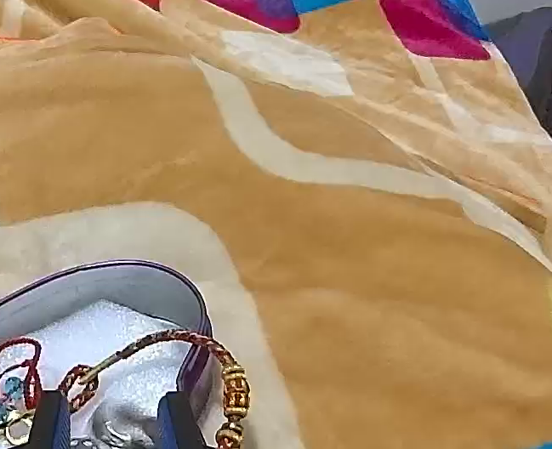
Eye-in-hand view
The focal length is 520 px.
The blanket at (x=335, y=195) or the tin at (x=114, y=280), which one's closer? The tin is in front.
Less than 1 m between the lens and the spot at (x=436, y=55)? yes
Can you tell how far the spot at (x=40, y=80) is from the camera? Looks like 24.6 cm.
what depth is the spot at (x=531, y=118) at About 48.9 cm from the camera.
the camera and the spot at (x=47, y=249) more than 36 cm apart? no
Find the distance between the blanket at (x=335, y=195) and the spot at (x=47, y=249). It comes to 12.6 cm.
